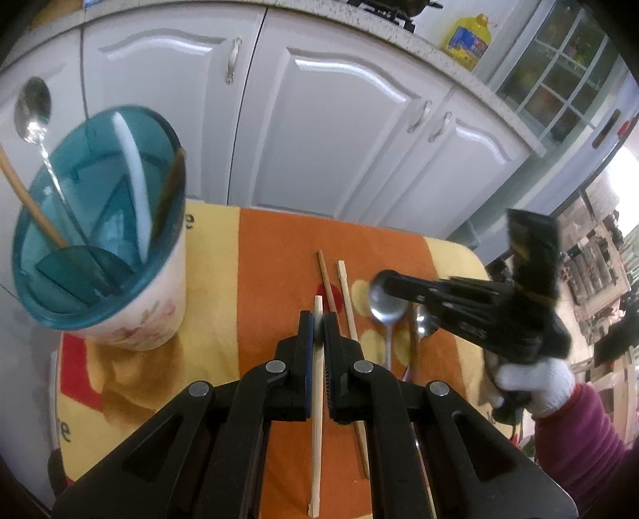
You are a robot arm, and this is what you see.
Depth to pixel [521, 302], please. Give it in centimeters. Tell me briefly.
Pixel [521, 302] lies at roughly 13.9 cm from the camera.
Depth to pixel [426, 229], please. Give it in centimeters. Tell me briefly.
Pixel [426, 229] lies at roughly 92.1 cm from the camera.
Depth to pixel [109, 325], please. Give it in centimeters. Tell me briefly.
Pixel [109, 325] lies at roughly 7.9 cm from the camera.
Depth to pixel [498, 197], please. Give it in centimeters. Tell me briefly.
Pixel [498, 197] lies at roughly 75.8 cm from the camera.
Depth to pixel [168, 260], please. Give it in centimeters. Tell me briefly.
Pixel [168, 260] lies at roughly 9.8 cm from the camera.
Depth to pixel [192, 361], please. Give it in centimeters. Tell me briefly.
Pixel [192, 361] lies at roughly 17.2 cm from the camera.
